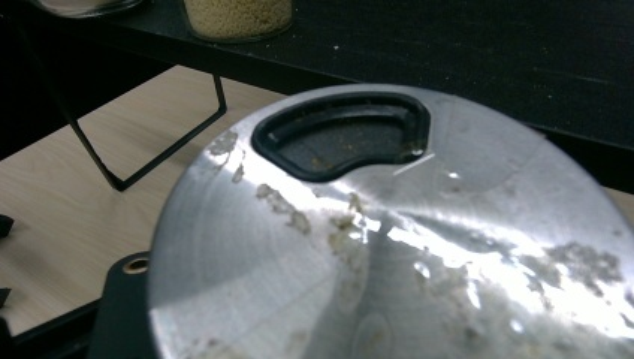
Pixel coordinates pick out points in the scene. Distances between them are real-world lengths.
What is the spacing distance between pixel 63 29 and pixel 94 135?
0.309 metres

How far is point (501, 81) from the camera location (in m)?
0.126

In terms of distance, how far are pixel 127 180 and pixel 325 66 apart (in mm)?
355

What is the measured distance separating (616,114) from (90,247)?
0.415 m

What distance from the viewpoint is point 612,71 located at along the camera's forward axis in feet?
0.425

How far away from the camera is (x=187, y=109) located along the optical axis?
0.515m

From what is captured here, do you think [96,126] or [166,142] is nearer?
[166,142]

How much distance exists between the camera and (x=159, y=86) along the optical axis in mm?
573

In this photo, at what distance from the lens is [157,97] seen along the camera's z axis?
1.783ft

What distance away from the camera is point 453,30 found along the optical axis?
16.4 cm

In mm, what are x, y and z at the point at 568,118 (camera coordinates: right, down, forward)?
(84, -20, 107)

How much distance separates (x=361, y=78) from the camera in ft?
0.427

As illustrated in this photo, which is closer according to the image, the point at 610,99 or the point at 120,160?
the point at 610,99

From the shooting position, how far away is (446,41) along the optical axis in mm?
154

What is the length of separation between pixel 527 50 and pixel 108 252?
1.257 ft

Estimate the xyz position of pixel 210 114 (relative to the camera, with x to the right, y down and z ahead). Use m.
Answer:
(-0.165, -0.100, 0.504)

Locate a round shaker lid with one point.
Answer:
(388, 247)

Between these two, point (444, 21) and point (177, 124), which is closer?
point (444, 21)
